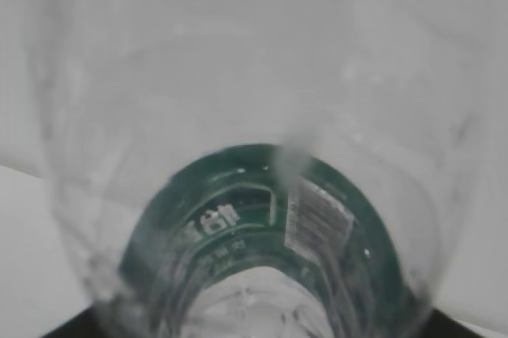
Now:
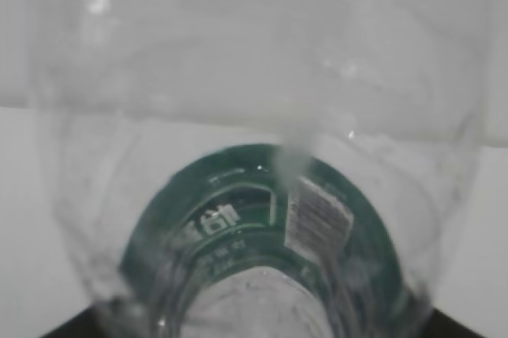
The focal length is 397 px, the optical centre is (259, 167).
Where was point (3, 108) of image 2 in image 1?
[42, 180]
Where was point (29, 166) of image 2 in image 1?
[52, 239]
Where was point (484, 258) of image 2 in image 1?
out of view
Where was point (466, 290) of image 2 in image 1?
out of view
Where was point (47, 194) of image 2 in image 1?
[61, 269]
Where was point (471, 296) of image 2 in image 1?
out of view
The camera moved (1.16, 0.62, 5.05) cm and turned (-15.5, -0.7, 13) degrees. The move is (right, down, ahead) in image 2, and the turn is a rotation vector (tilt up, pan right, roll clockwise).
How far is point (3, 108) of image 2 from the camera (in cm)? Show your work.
Match in image 1: (42, 180)
Lens distortion: small
Corrected for the turn = (42, 180) rotated by (15.5, 0.7, -13) degrees = (42, 121)
Parallax in x = 42 - 3 = 39 px
Pixels from centre = 42 - 259 = -217 px
Depth = (focal length * move right - pixels from centre * move ahead) / parallax = (397 * 1.16 - (-217) * 5.05) / 39 = (460.52 - (-1095.85)) / 39 = 1556.37 / 39 = 39.9 cm
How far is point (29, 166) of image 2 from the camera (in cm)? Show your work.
Match in image 1: (52, 239)
Lens distortion: small
Corrected for the turn = (52, 239) rotated by (15.5, 0.7, -13) degrees = (72, 174)
Parallax in x = 72 - 29 = 43 px
Pixels from centre = 72 - 259 = -187 px
Depth = (focal length * move right - pixels from centre * move ahead) / parallax = (397 * 1.16 - (-187) * 5.05) / 43 = (460.52 - (-944.35)) / 43 = 1404.87 / 43 = 32.7 cm
